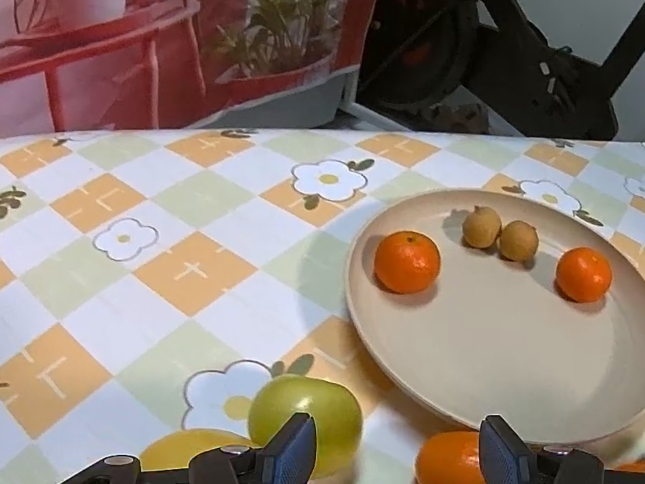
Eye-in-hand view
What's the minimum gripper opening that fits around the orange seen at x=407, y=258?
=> 3.7 cm.
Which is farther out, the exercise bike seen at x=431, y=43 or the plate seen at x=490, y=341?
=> The exercise bike.
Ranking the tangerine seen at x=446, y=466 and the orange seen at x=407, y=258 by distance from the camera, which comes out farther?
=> The orange.
